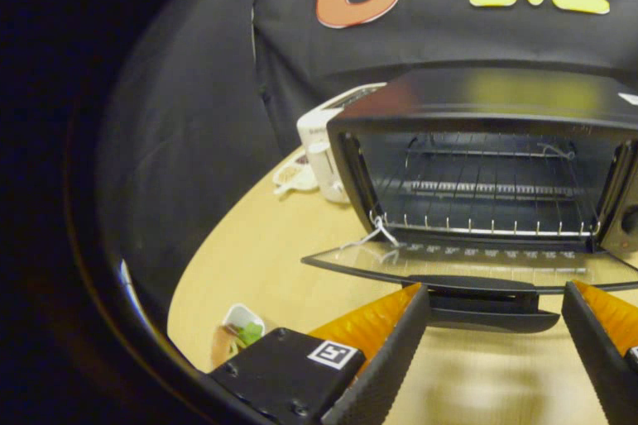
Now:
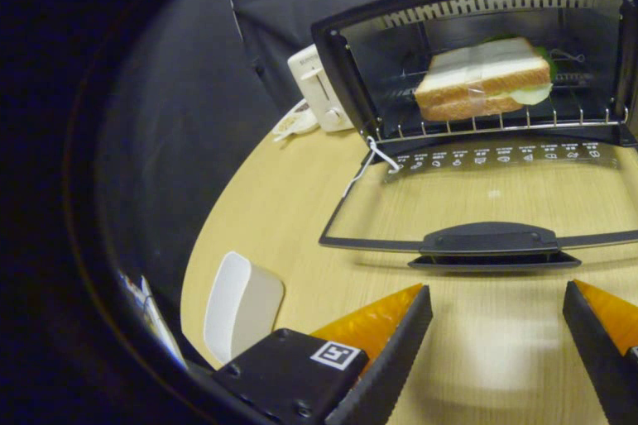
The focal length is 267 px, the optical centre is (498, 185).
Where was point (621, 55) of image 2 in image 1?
[606, 193]
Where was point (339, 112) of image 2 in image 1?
[341, 188]
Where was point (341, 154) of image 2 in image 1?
[339, 226]
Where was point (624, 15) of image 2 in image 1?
[618, 158]
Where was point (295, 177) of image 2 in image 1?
[295, 238]
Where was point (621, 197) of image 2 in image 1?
hidden
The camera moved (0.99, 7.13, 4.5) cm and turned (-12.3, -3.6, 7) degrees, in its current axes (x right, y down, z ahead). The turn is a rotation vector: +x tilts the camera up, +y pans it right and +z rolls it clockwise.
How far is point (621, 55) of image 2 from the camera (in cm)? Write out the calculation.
Match in image 1: (606, 193)
Lens distortion: too large to triangulate
Depth by eye ≈ 18.2 cm
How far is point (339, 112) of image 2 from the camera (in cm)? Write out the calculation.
Match in image 1: (341, 188)
Lens distortion: too large to triangulate
Depth by eye ≈ 31.8 cm
